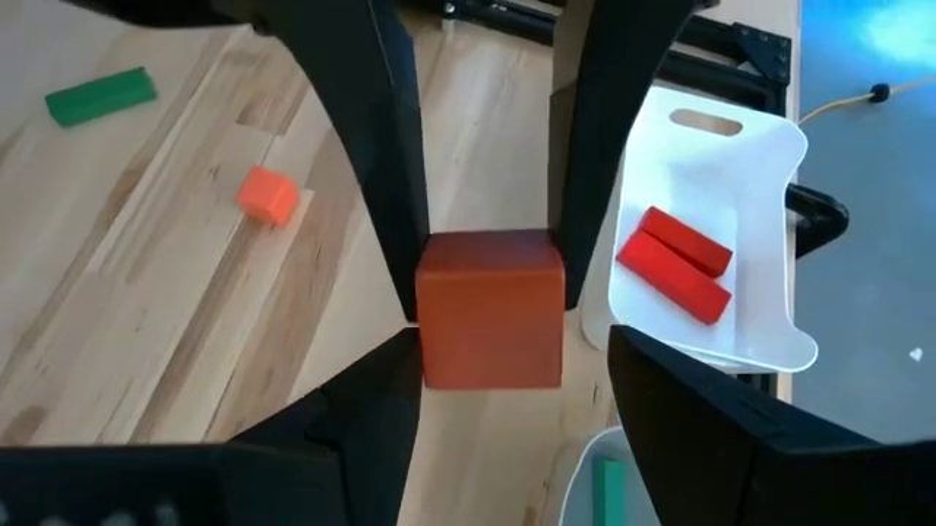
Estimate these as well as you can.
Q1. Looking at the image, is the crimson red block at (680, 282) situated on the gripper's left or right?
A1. Right.

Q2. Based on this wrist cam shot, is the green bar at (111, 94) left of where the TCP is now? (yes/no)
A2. Yes.

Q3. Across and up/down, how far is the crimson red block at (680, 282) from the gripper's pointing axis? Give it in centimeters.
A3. 15.3cm to the right, 9.3cm down.

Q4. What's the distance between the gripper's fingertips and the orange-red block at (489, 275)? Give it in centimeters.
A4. About 2.0cm.

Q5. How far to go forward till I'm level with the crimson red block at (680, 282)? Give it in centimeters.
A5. About 25.6cm.

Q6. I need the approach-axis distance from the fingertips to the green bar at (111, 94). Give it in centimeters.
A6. About 31.0cm.

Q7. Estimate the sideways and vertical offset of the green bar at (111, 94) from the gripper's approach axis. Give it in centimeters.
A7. 31.0cm to the left, 5.1cm up.

